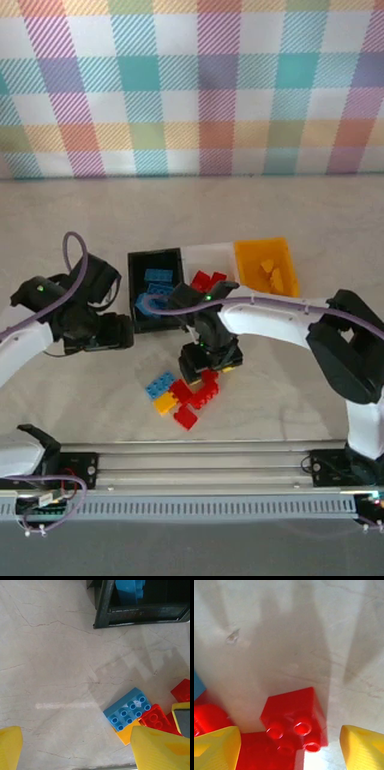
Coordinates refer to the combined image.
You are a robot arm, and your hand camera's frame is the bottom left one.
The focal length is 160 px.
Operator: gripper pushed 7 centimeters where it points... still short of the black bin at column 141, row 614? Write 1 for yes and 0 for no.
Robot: 1
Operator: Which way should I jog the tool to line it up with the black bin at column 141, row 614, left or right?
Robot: For the black bin at column 141, row 614, it's right.
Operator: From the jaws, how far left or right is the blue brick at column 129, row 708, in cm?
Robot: 8 centimeters right or so.
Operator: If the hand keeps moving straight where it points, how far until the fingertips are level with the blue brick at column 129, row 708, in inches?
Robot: 4 inches or so.
